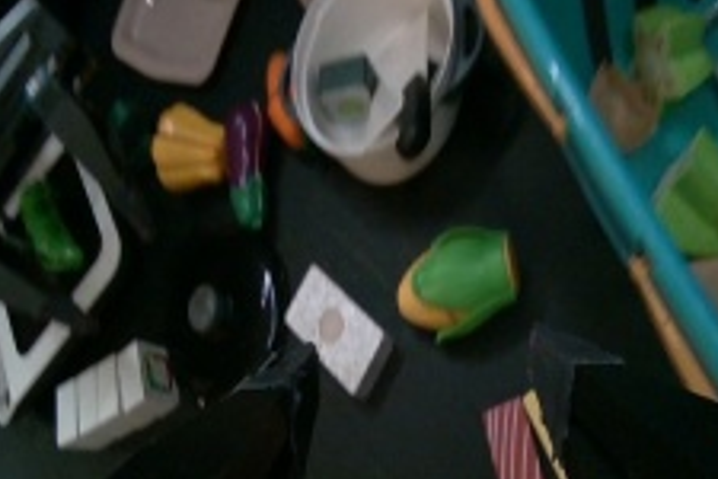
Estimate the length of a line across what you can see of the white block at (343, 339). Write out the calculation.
Actual size: about 8.5 cm
Edge pixels: (297, 293), (379, 374)
Size in the image = sqrt((379 - 297)^2 + (374 - 293)^2) = 115 px
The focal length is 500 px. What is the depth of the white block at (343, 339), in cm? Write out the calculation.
Distance = focal length * actual size / size in the image = 500 * 8.5 / 115 = 37.0 cm
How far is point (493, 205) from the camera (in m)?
0.363
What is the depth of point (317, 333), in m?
0.379
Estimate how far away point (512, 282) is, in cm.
32.1
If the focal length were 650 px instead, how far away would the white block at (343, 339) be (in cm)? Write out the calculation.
Distance = focal length * actual size / size in the image = 650 * 8.5 / 115 = 48.0 cm
